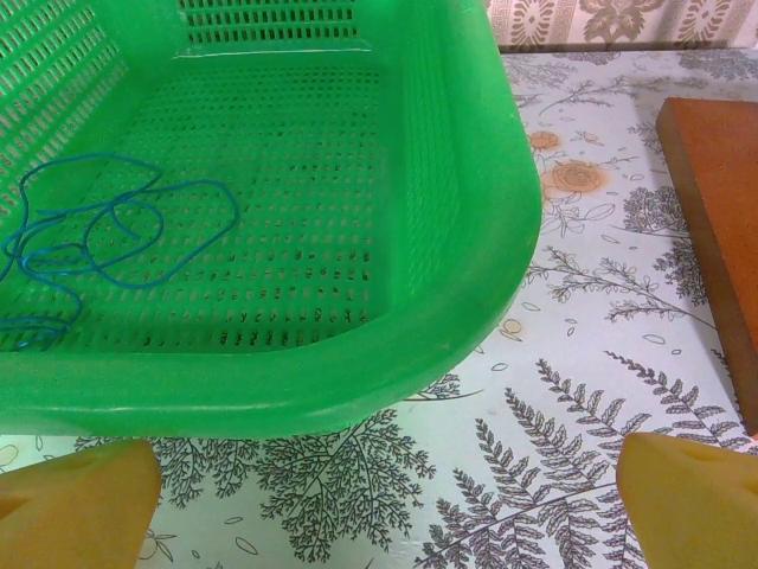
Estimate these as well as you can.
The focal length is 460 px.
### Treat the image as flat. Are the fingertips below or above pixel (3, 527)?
above

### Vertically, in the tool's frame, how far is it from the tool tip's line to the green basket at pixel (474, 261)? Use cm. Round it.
up 4

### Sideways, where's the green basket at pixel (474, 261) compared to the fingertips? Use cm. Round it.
right 2

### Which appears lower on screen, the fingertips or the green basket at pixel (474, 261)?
the fingertips

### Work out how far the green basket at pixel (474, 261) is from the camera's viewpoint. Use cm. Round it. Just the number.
10

